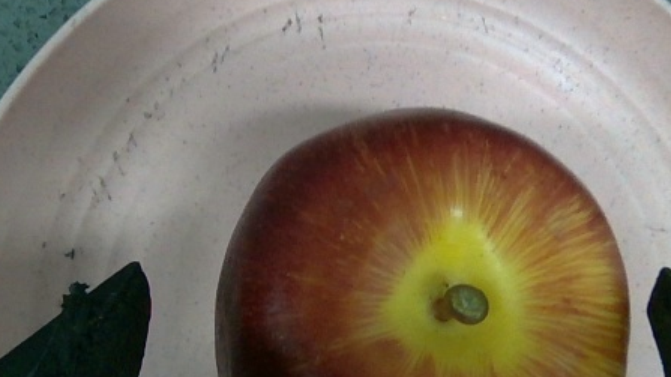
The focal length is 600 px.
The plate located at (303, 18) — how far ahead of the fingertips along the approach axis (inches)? It's 3.4 in.
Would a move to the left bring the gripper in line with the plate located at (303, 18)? yes
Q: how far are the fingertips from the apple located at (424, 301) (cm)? Around 1.1 cm, I'd say.
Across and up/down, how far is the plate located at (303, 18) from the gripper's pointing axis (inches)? It's 0.8 in left and 0.9 in up.
